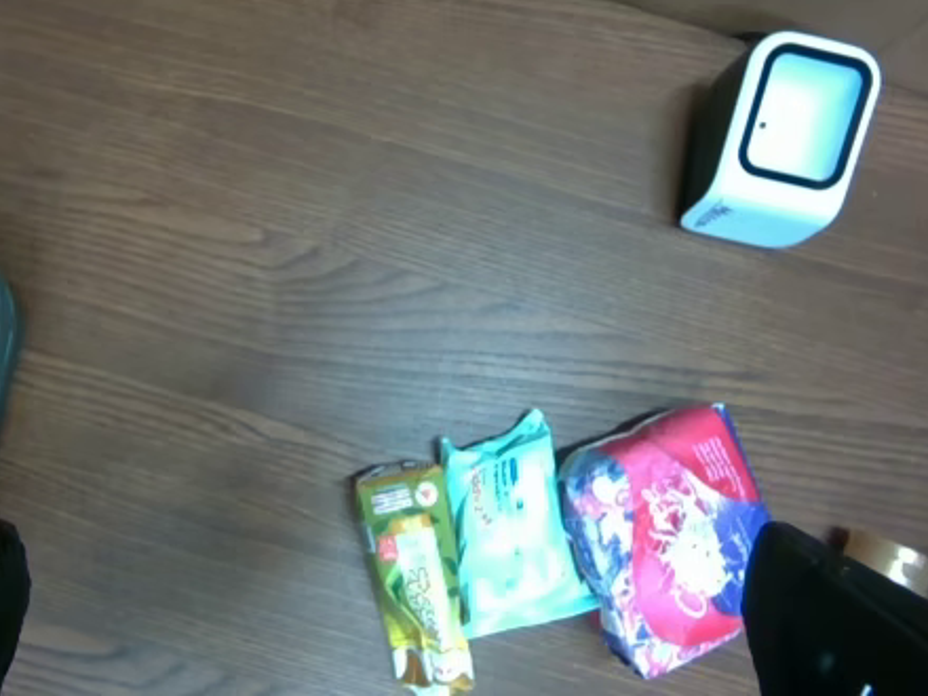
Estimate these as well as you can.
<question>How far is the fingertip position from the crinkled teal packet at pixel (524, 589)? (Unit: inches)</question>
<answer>About 14.8 in from the crinkled teal packet at pixel (524, 589).</answer>
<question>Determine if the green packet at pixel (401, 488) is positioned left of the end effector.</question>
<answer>nope</answer>
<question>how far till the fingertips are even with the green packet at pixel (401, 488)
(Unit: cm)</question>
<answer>Close to 26.2 cm.</answer>
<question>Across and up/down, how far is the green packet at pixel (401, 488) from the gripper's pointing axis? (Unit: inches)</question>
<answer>The alignment correction needed for the green packet at pixel (401, 488) in the gripper's frame is 0.7 in to the right and 8.1 in down.</answer>
